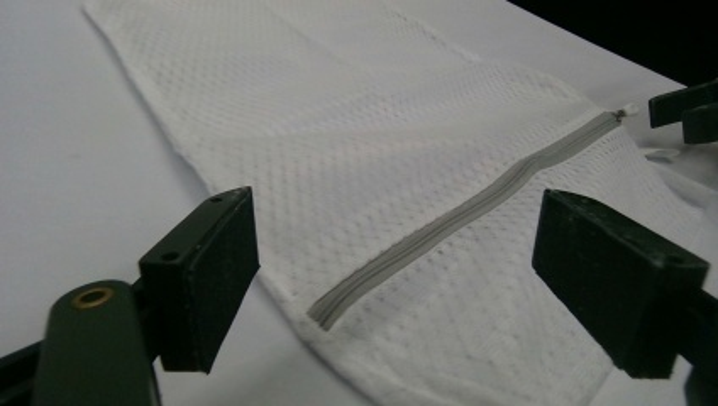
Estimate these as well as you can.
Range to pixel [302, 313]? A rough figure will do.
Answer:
about 15 cm
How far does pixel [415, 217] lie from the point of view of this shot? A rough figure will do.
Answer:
about 19 cm
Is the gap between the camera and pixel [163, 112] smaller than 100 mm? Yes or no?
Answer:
no
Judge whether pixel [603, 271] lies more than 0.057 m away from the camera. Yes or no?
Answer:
yes
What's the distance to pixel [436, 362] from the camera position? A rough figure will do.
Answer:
about 14 cm
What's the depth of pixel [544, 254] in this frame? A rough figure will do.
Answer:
about 10 cm
